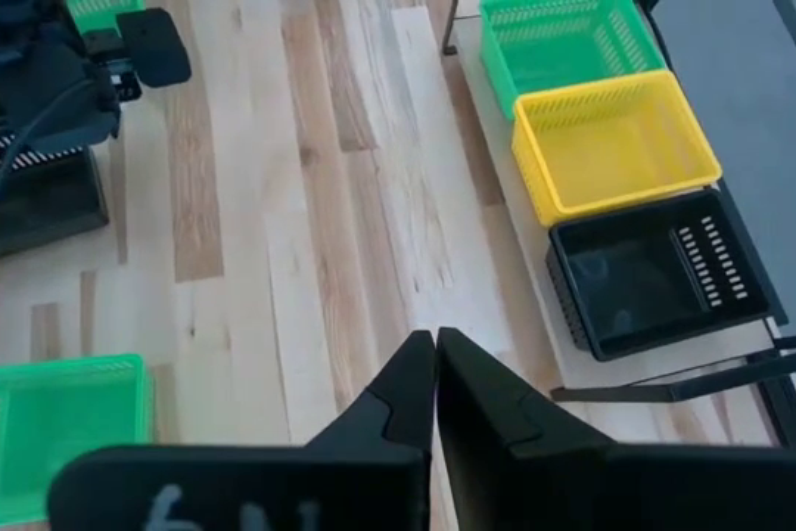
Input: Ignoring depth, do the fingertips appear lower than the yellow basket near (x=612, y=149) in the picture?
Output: Yes.
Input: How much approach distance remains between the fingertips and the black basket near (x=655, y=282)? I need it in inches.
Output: Estimated 11.9 inches.
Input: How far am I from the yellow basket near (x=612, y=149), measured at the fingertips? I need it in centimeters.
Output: That's about 45.0 centimeters.
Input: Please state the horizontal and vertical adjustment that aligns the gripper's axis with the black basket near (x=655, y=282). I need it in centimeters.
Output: It's 23.0 centimeters right and 10.8 centimeters down in the gripper's frame.
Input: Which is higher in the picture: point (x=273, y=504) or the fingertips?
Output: The fingertips are higher in the picture.
